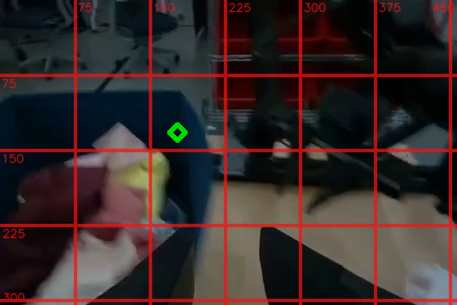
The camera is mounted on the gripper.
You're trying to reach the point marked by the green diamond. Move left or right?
left

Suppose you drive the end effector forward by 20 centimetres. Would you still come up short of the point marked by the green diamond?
yes

